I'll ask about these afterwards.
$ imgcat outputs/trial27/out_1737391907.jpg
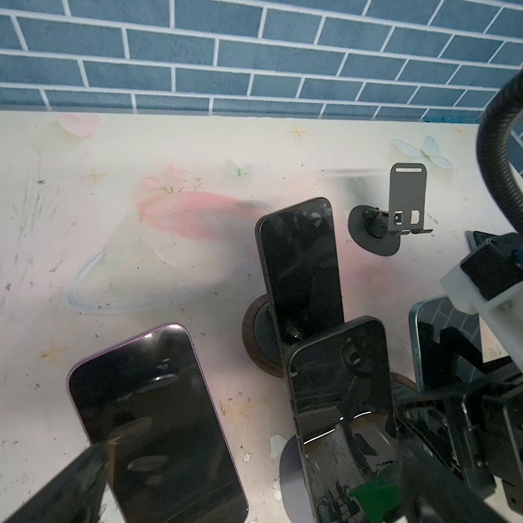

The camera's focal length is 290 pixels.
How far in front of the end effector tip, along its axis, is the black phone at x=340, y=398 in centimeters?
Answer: Estimated 7.2 cm.
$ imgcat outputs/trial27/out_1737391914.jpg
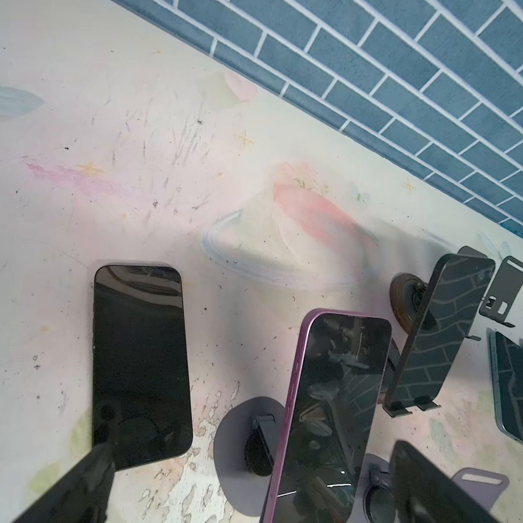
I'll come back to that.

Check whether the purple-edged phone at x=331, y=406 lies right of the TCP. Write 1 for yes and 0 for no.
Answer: 1
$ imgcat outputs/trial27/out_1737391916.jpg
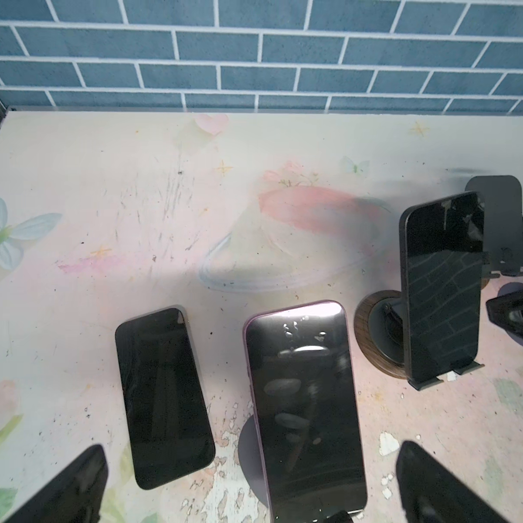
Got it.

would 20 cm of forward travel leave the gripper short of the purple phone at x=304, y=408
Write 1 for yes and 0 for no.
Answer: 0
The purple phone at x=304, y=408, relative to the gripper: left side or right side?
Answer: Hmm, right.
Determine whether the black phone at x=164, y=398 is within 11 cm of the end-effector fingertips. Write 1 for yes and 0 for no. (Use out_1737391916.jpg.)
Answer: 0
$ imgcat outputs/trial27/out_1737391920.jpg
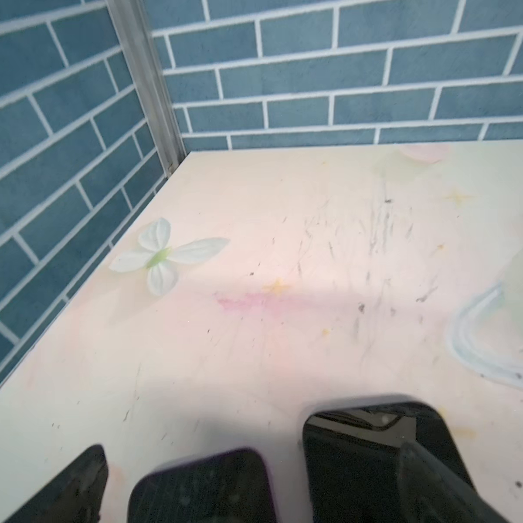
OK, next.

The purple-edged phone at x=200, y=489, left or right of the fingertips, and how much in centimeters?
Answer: From here, 2.3 cm left.
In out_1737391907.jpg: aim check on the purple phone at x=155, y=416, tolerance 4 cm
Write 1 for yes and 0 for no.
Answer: 0
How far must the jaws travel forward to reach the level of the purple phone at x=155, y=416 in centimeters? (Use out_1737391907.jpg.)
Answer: Something like 6.6 cm.
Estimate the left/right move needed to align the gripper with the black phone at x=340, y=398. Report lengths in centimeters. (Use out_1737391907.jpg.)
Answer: Close to 5.8 cm right.
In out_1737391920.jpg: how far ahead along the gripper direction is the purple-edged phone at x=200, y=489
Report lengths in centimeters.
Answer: 2.8 cm from the fingertips.
